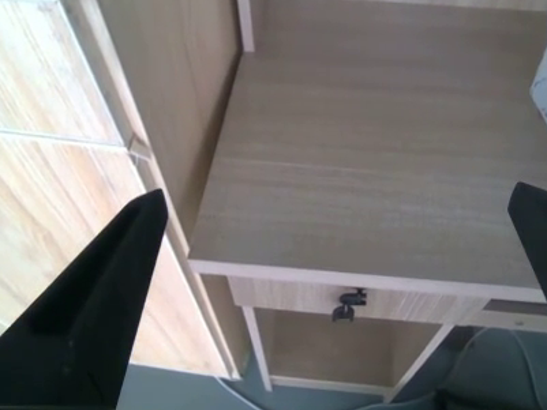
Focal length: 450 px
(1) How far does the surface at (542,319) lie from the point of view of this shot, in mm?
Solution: 504 mm
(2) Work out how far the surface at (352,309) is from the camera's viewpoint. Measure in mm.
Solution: 485 mm
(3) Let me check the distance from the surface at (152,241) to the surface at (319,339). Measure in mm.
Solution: 916 mm
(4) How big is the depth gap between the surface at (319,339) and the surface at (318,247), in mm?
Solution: 540 mm
